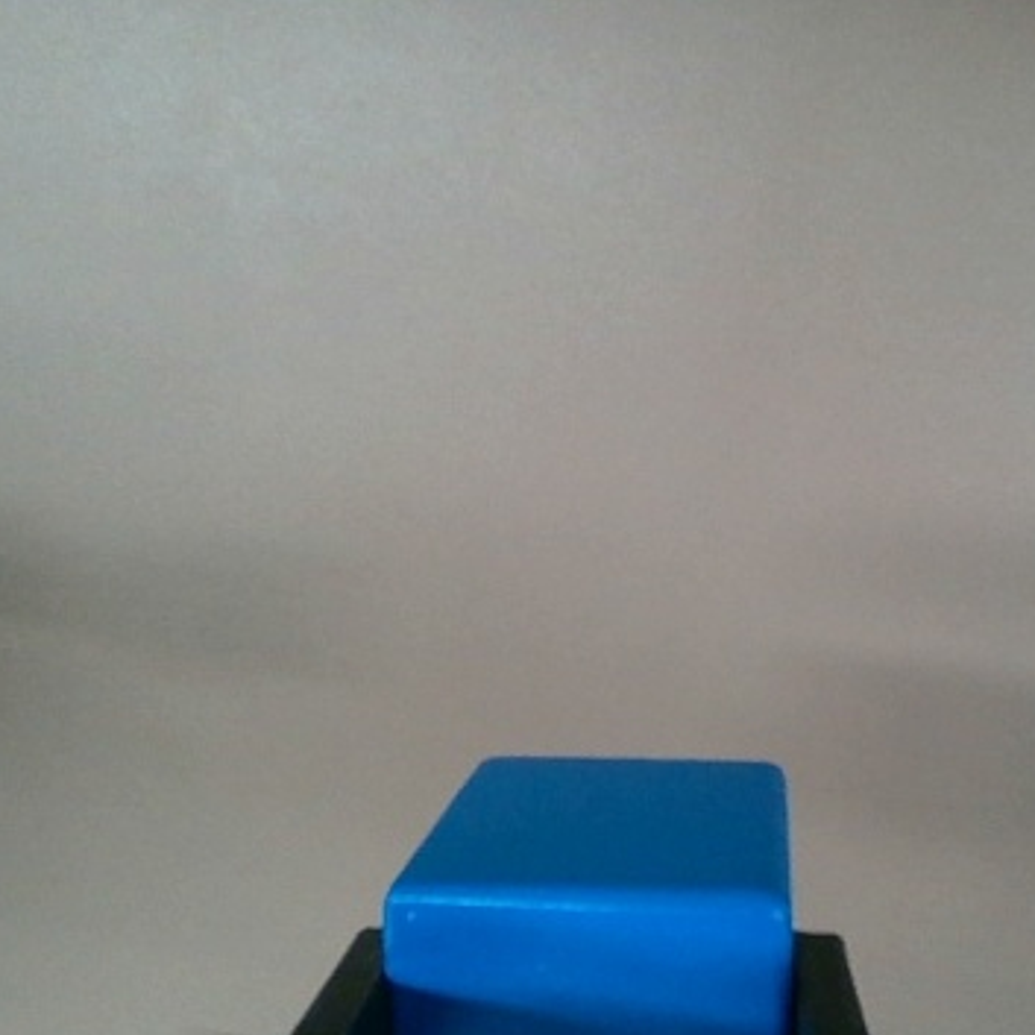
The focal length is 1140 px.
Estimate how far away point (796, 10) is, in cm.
40.6
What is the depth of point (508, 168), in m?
0.424
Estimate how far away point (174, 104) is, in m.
0.424
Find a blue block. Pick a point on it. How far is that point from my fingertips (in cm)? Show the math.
Where the fingertips would meet: pixel (607, 995), depth ≈ 16.4 cm
Blue block: pixel (590, 1033), depth ≈ 13.3 cm
Forward = object depth - fingertip depth = 13.3 - 16.4 = -3.1 cm
Right of the fingertips ≈ 0.0 cm
Down from the fingertips ≈ -0.7 cm
Distance = sqrt(forward^2 + right^2 + down^2) = sqrt((-3.1)^2 + 0.0^2 + (-0.7)^2) = 3.2 cm
